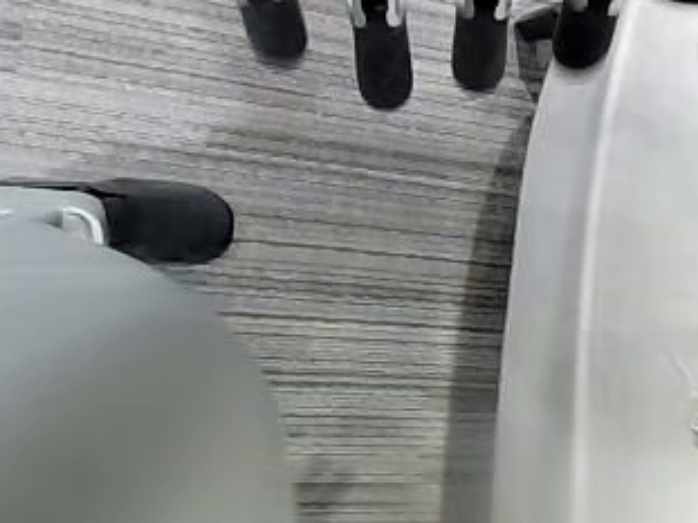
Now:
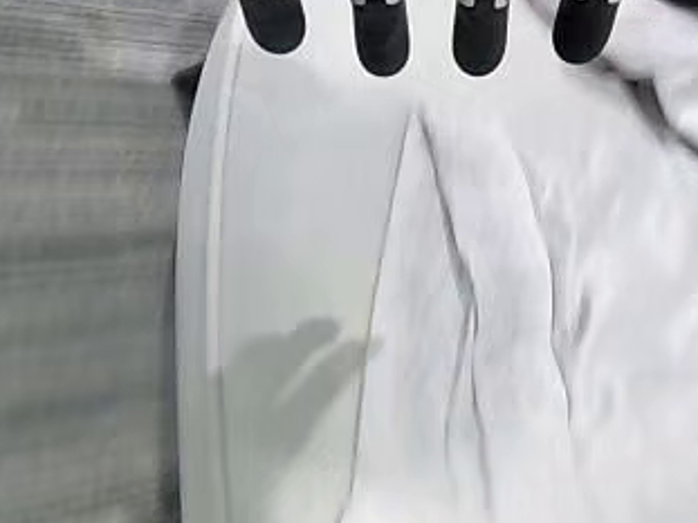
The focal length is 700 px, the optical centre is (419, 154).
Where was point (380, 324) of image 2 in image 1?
out of view
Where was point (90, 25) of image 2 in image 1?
out of view
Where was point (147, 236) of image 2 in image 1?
[477, 162]
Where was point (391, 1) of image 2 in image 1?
on the gripper
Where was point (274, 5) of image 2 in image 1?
on the gripper
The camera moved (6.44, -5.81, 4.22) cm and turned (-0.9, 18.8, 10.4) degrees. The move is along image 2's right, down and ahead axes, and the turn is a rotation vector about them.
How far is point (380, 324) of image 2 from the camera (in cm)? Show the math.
Same point in image 1: out of view, so can't triangulate
Depth by eye ≈ 28.4 cm
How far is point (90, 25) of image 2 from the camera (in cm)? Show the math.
Same point in image 1: out of view, so can't triangulate
Depth by eye ≈ 55.6 cm
